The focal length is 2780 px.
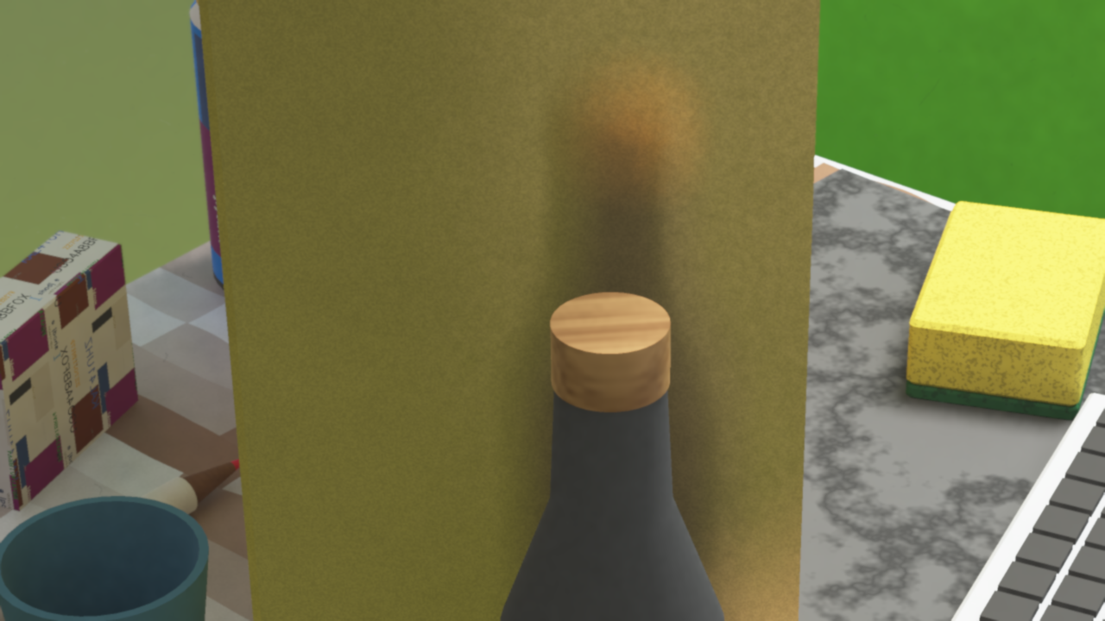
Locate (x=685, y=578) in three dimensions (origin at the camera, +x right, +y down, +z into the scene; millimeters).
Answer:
(34, 69, 719)

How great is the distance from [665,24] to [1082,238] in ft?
1.479

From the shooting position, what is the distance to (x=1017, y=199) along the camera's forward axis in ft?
4.964

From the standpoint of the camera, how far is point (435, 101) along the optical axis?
0.729 metres

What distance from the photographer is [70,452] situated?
41.59 inches

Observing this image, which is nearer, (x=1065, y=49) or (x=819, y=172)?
(x=819, y=172)

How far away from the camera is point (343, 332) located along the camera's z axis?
2.515 feet

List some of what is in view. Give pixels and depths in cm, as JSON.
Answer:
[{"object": "sponge", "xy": [1009, 311], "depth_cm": 107.4}]

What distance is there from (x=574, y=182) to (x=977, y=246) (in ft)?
1.359

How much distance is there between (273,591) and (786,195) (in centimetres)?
19.8

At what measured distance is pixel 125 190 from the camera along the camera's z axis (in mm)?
2585

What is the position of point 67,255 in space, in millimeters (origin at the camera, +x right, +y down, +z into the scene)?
(-184, -21, 1053)

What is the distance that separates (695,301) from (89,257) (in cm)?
36.5

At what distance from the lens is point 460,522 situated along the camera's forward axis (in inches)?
31.38

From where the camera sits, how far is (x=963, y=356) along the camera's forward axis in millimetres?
1069

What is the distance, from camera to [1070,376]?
3.477 feet

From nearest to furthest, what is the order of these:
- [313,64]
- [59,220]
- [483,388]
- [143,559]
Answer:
[313,64] < [483,388] < [143,559] < [59,220]
